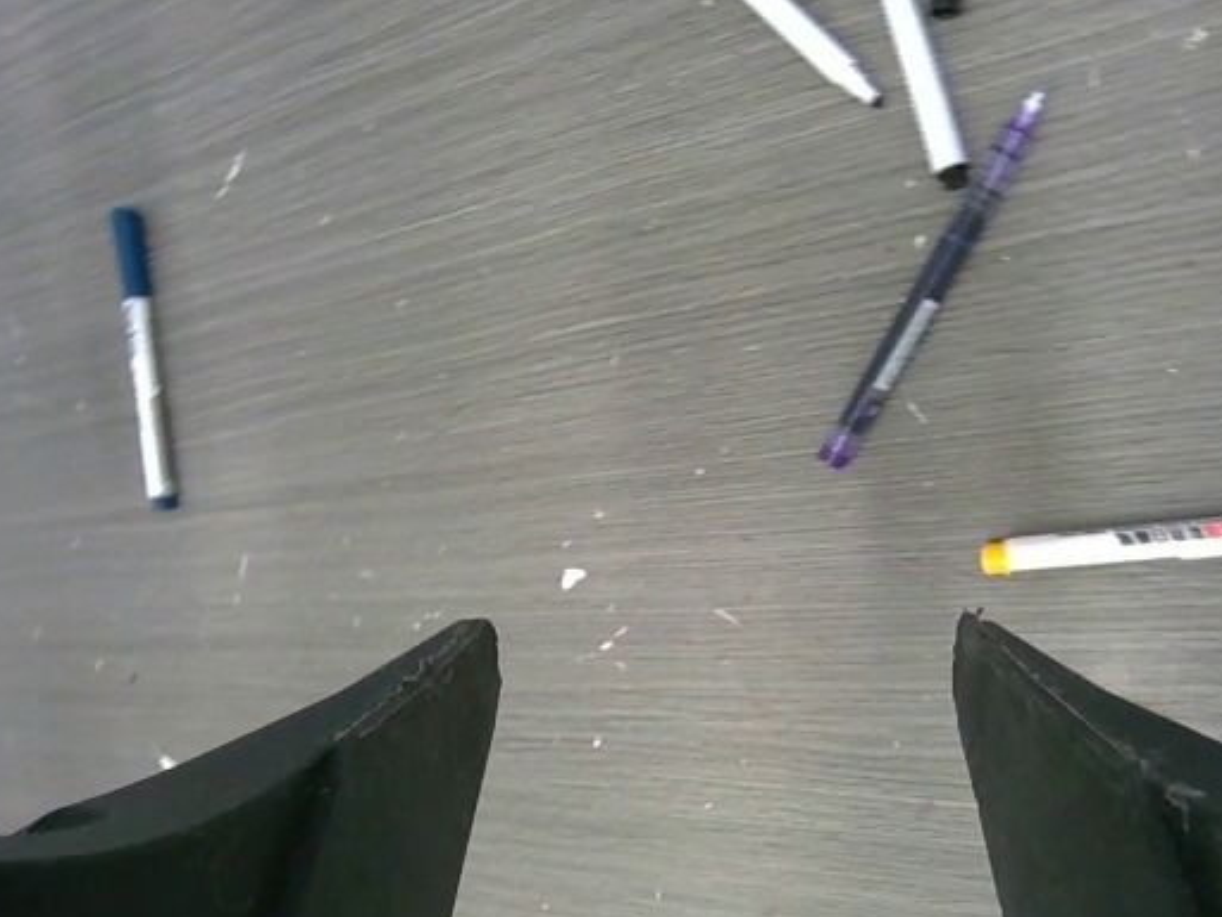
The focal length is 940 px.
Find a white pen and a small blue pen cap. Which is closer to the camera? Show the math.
White pen: pixel (834, 70), depth ≈ 27.9 cm
Small blue pen cap: pixel (127, 220), depth ≈ 42.7 cm
Comparison: 27.9 < 42.7
Closer: white pen
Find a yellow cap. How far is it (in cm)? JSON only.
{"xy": [994, 553], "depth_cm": 27.2}
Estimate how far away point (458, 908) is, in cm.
39.4
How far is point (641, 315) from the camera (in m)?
0.324
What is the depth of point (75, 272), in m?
0.461
